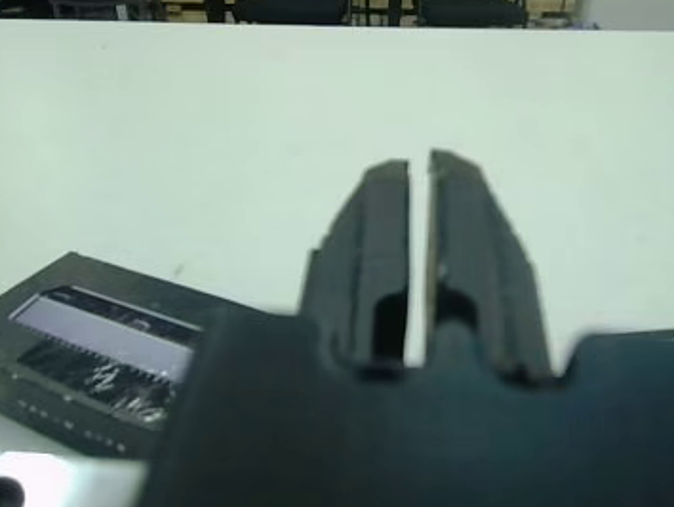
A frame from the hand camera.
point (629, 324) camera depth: 0.226m
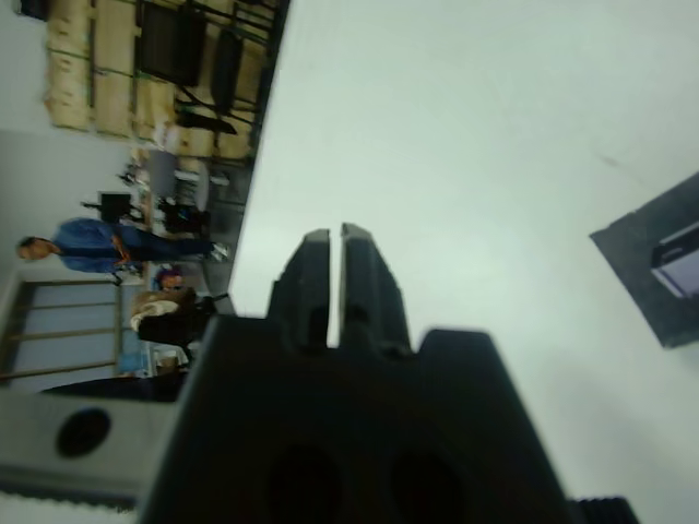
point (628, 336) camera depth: 0.151m
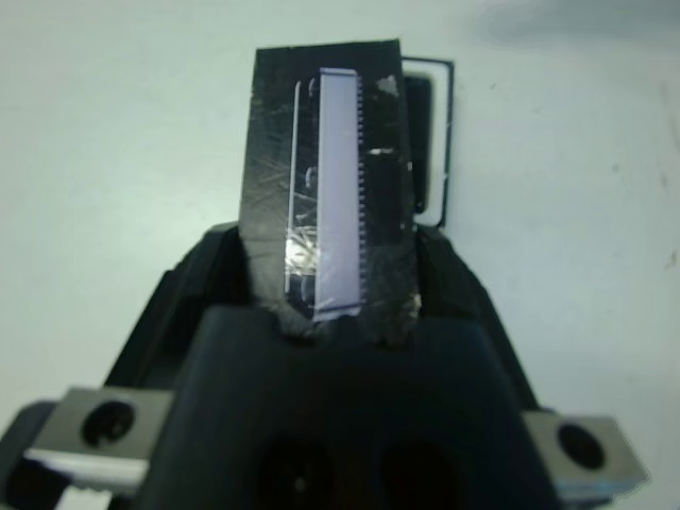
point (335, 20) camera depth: 0.237m
